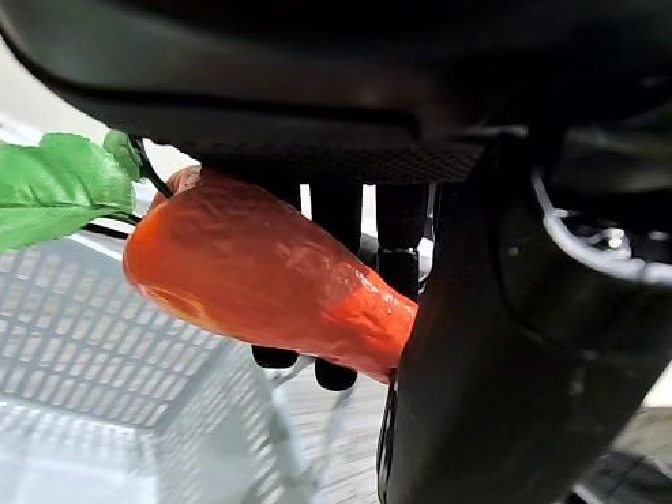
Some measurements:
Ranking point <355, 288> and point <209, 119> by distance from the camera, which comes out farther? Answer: Farther: point <355, 288>
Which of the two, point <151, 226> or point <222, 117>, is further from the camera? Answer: point <151, 226>
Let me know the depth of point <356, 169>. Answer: 0.082 metres, roughly.
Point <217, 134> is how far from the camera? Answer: Its depth is about 0.073 metres.
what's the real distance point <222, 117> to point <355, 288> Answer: roughly 0.046 metres
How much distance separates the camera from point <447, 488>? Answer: Depth: 0.067 metres.
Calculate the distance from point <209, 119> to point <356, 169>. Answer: Close to 0.028 metres.
